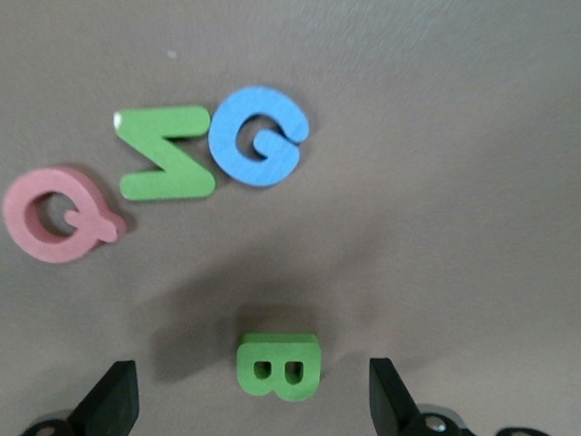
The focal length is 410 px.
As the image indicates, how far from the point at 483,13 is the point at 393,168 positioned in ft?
0.189

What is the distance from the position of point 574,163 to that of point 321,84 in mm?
95

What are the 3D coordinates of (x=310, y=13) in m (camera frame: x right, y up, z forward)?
(0.006, 0.067, 0.132)

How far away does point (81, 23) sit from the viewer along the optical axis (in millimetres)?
130

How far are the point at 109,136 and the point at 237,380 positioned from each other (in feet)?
0.339

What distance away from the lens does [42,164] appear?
0.139 m

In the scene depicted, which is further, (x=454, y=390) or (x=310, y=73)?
(x=454, y=390)

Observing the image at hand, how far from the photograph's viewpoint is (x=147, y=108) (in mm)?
137

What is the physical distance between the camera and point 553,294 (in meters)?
0.158

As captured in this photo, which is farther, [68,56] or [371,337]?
[371,337]

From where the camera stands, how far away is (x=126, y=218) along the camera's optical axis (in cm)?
14.4

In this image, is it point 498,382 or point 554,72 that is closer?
point 554,72

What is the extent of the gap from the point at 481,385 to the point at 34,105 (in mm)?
197

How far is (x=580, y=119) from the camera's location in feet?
0.472

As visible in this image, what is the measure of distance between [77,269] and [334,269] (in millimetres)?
95

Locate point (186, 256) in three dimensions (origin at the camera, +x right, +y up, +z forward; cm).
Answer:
(-3.8, -1.4, 14.8)

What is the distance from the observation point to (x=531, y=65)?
139 millimetres

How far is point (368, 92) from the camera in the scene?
13.9 cm

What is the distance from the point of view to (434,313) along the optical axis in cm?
15.8

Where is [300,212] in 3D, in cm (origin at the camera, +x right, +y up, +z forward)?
(0.3, 0.2, 14.7)

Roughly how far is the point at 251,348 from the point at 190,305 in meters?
0.028
